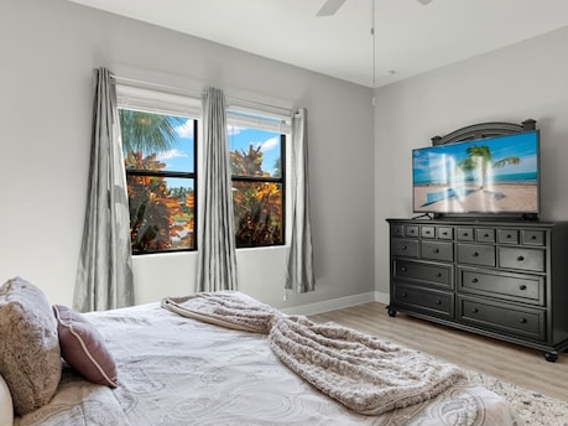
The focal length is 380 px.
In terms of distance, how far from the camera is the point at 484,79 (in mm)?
4113

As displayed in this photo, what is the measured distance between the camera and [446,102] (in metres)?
4.43

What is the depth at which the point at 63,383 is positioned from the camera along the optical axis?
1265mm

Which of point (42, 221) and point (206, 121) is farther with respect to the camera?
point (206, 121)

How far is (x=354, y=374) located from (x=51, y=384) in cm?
98

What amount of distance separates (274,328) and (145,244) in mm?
2086

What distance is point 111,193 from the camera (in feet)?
9.91

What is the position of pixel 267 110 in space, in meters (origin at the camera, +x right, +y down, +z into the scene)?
(-0.18, -1.09, 4.08)

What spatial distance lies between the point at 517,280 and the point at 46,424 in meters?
3.61

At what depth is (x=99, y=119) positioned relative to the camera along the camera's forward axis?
9.74 ft

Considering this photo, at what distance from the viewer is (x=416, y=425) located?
1.08 metres

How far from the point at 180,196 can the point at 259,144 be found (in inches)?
44.4

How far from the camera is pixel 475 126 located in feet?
13.3

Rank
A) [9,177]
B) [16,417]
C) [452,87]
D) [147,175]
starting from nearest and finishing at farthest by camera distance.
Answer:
[16,417] → [9,177] → [147,175] → [452,87]

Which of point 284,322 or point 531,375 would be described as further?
point 531,375

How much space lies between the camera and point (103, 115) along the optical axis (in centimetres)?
297

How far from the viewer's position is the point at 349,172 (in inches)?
194

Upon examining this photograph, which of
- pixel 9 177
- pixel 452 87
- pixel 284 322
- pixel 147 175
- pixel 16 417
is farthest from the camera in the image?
pixel 452 87

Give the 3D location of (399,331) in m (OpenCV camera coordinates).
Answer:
(1.14, 1.18, 3.93)

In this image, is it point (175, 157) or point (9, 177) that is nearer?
point (9, 177)

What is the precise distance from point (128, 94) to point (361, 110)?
304cm

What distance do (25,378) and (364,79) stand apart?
4.70 m

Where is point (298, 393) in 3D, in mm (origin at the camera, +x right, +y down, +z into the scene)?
(46, 589, 1260)
